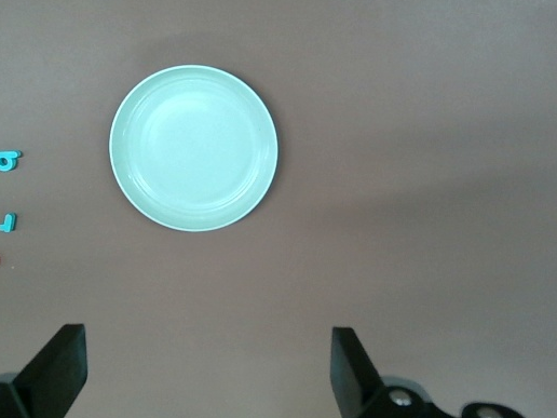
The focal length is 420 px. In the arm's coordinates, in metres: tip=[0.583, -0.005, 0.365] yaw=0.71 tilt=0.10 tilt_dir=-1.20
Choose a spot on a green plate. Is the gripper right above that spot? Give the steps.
Green plate: pixel (192, 149)
Going straight down, the gripper lands at: (238, 172)
Gap right in the picture: about -0.055 m
Gap up in the picture: about 0.028 m
Picture right, in the arm's axes = (cos(yaw), sin(yaw)) = (cos(0.71), sin(0.71)) = (0.758, 0.652)
Picture up, in the arm's axes = (-sin(yaw), cos(yaw)) = (-0.652, 0.758)
Move = gap right * picture right + gap up * picture up = -0.055 * (0.758, 0.652) + 0.028 * (-0.652, 0.758) = (-0.060, -0.015) m
Goal = tip + move = (0.583, -0.005) + (-0.060, -0.015) = (0.523, -0.020) m
Distance to move = sqrt((-0.060)^2 + (-0.015)^2) = 0.062 m
Lined up (within 0.02 m)? 0.062 >= 0.02, so no
